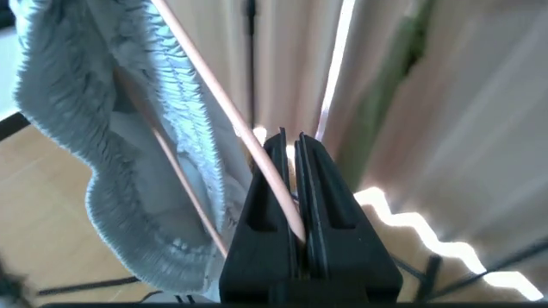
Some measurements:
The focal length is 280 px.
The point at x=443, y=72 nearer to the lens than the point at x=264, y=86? Yes.
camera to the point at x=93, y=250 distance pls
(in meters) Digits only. 1.117
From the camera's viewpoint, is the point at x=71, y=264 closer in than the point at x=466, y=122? No.
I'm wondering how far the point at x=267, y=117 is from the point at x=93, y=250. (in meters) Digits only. 0.907
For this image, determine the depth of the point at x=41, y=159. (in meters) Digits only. 1.373
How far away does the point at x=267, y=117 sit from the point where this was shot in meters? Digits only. 1.290
